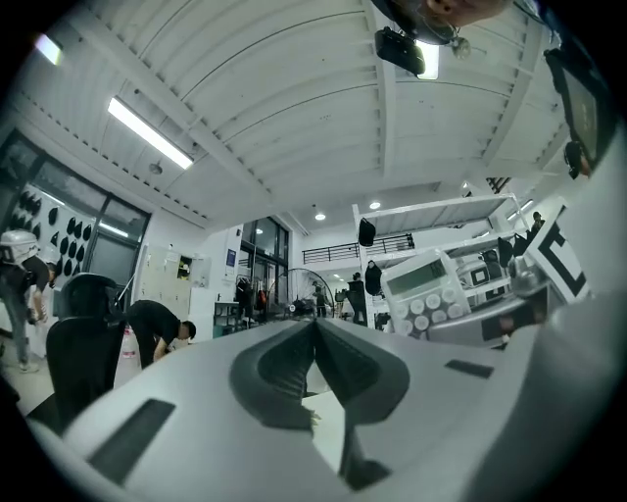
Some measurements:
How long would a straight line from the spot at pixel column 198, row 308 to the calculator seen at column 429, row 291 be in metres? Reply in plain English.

Close to 3.23 m.

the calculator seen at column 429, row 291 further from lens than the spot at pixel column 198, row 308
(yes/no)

no

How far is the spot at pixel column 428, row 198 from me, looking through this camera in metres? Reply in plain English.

It's roughly 5.22 m from the lens.

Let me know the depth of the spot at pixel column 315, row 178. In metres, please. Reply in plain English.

I'd estimate 2.20 m.

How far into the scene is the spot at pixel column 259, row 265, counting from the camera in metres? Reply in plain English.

The camera is 5.07 m from the spot at pixel column 259, row 265.

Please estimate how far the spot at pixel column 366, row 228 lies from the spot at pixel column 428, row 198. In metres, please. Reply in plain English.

roughly 6.28 m

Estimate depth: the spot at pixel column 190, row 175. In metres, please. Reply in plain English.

Looks like 1.76 m.

